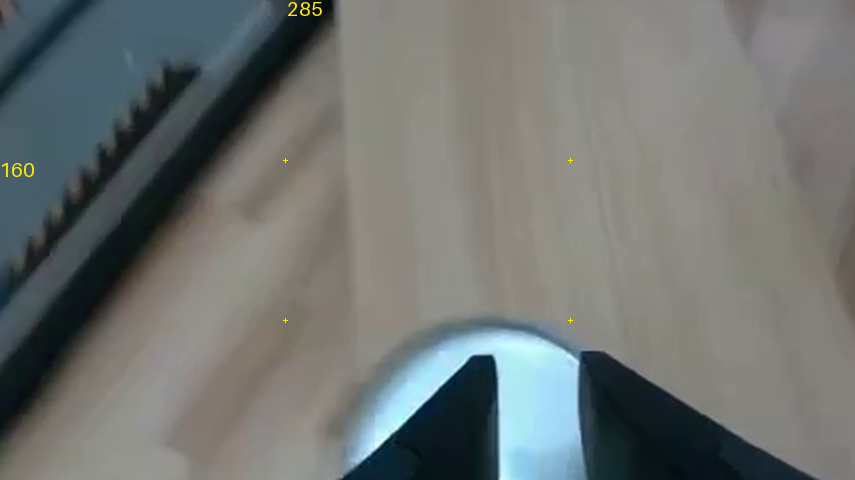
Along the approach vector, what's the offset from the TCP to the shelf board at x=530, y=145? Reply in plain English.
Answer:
It's 205 millimetres.
